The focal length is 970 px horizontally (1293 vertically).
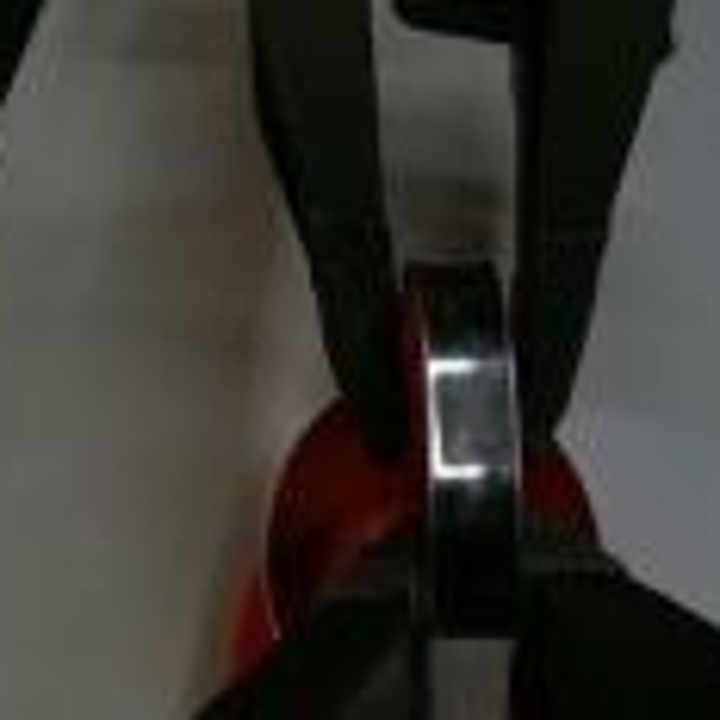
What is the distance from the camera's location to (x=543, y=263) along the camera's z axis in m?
0.165

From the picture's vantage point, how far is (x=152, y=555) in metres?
0.204

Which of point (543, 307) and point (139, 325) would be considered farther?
point (139, 325)

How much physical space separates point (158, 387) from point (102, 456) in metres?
0.018

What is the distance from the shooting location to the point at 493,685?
0.389ft

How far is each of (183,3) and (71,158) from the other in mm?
58

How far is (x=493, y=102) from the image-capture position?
11.01 inches

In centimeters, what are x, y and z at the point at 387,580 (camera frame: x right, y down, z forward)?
(0.3, 2.0, 11.5)

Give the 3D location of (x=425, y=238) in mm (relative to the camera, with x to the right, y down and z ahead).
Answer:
(17, -23, 253)

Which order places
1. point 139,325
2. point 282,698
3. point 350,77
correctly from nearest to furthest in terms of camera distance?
1. point 282,698
2. point 350,77
3. point 139,325

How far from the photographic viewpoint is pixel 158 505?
0.210 metres

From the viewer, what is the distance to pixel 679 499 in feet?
0.707

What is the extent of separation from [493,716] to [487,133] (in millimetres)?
174

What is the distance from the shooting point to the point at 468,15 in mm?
298

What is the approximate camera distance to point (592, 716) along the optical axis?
8.8 centimetres

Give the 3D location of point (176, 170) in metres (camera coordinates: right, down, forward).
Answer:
(-0.048, -0.037, 0.259)

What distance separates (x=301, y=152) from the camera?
0.163 metres

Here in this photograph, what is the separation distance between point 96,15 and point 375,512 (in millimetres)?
162

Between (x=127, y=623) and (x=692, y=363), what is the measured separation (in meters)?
0.139

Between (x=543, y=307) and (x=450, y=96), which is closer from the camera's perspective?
(x=543, y=307)

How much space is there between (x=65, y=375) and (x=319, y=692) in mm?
150

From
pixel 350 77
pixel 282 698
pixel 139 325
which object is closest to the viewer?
pixel 282 698
